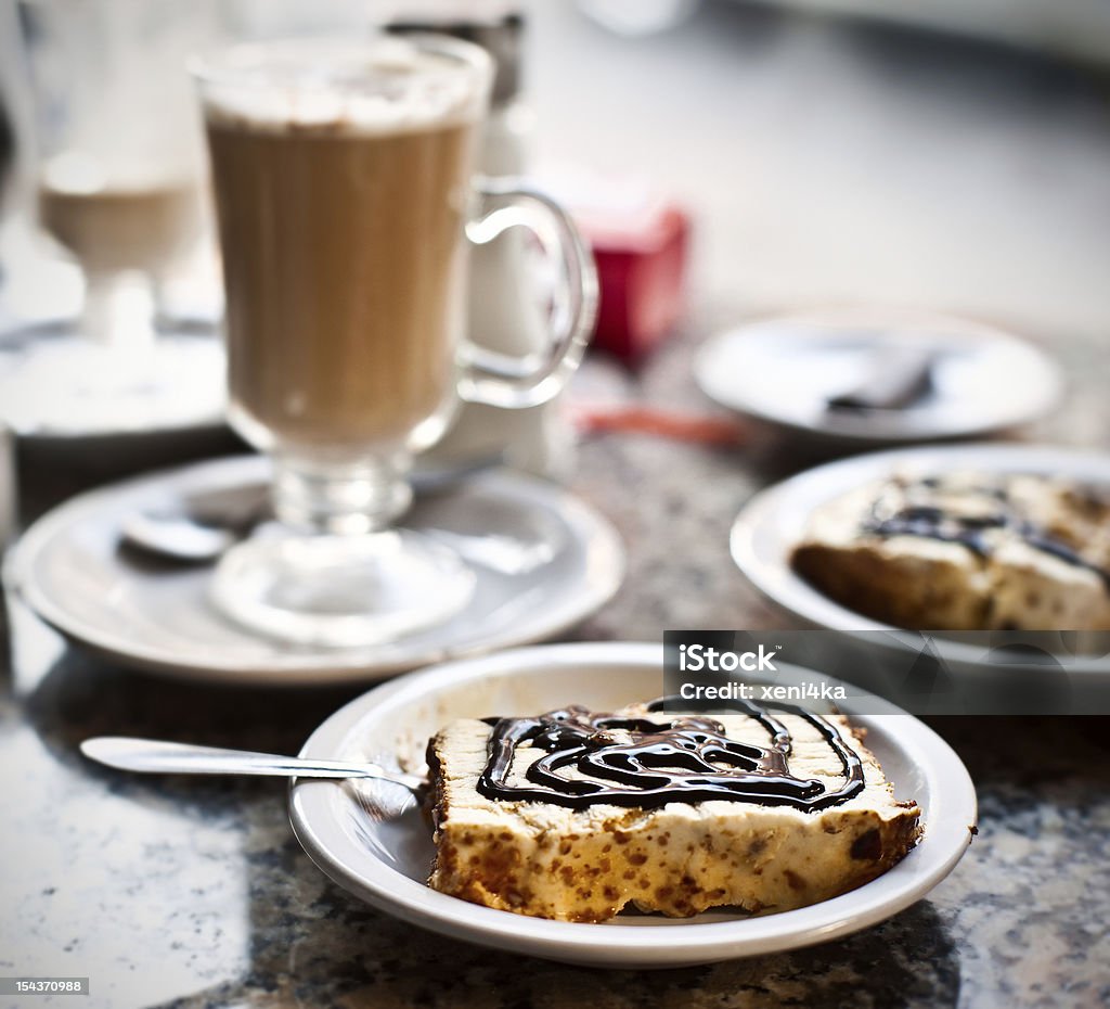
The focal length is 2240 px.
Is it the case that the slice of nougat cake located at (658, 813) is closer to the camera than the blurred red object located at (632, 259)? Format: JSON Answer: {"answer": true}
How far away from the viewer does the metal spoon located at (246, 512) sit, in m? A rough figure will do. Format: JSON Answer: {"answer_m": 0.65}
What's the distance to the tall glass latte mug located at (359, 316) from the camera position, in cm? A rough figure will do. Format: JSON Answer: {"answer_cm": 58}
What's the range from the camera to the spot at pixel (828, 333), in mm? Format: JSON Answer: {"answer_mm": 808}
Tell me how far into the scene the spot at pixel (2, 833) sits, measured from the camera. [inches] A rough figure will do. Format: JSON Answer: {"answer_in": 19}
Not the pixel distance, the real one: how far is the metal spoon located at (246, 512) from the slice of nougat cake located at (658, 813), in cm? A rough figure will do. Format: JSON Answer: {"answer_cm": 24}
